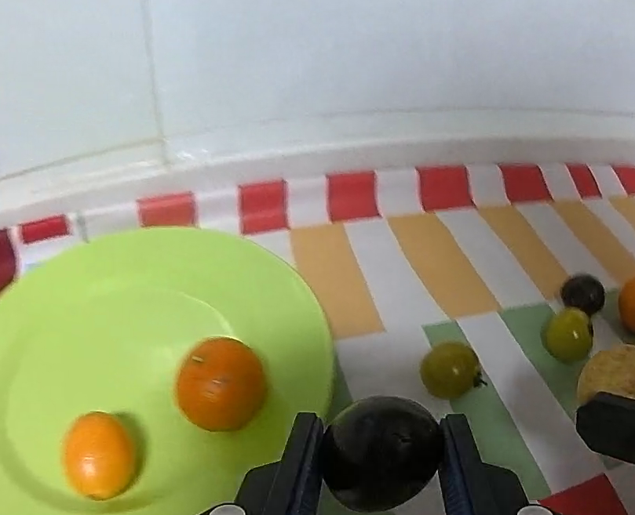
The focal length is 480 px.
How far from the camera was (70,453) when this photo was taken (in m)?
0.163

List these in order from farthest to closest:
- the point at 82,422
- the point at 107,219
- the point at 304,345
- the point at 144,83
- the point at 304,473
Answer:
the point at 107,219
the point at 144,83
the point at 304,345
the point at 82,422
the point at 304,473

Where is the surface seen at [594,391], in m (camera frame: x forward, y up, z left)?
(0.123, -0.039, -0.082)

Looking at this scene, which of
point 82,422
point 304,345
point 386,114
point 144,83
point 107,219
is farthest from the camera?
point 386,114

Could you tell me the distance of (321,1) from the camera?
0.285 m

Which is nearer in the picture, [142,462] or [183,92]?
[142,462]

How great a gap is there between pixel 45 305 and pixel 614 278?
36.8 centimetres

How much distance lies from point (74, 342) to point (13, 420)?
0.058 metres

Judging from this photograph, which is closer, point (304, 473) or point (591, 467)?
point (304, 473)

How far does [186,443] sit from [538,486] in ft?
0.510

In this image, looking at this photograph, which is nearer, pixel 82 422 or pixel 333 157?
pixel 82 422

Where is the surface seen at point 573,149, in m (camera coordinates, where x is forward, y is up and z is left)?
(0.379, 0.102, -0.224)

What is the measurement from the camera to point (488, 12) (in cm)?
30.7

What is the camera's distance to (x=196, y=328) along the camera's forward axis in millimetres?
251

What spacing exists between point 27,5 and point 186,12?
107 mm

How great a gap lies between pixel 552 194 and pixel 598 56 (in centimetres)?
13.6

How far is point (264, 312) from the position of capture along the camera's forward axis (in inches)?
9.78

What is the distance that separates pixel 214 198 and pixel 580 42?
32.0 cm

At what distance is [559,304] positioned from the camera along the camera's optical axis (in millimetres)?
266

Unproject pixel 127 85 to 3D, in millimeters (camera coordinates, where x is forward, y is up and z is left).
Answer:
(289, 114, 127)

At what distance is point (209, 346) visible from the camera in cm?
19.8

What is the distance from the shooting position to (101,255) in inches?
11.24

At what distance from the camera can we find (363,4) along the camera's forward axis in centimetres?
29.1
